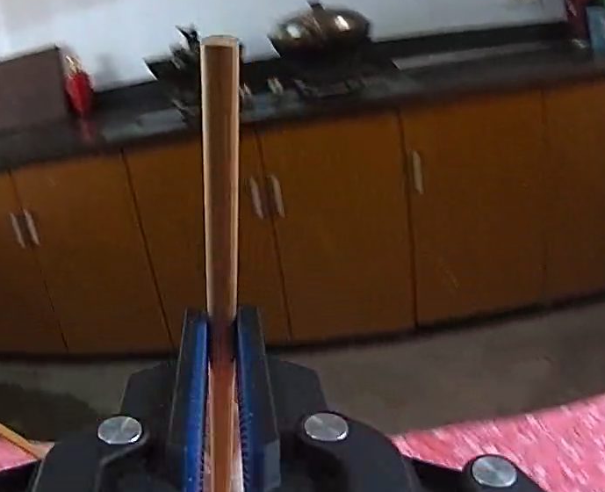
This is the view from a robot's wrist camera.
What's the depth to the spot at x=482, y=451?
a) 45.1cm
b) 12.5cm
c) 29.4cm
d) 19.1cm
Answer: a)
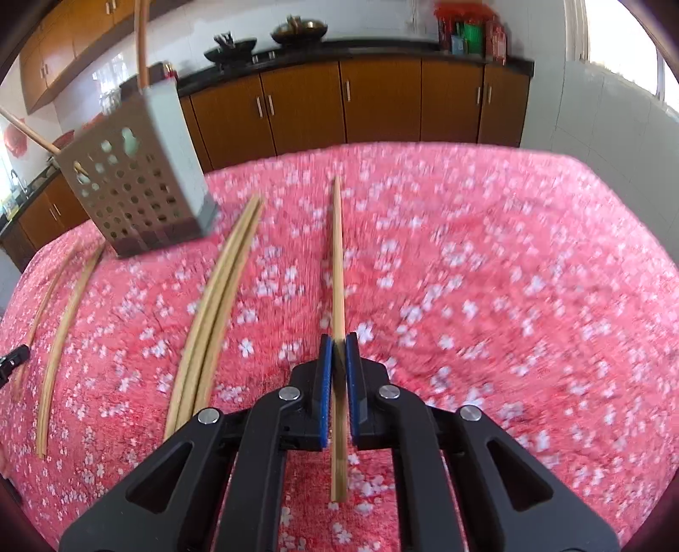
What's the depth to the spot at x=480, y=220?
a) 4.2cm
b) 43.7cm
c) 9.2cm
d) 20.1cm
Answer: d)
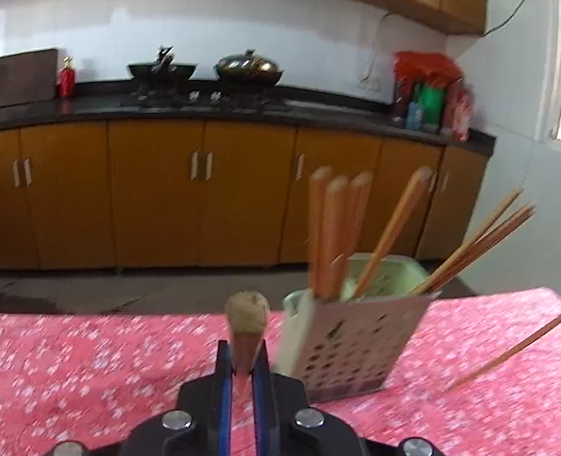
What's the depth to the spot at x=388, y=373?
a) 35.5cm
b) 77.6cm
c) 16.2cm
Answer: a)
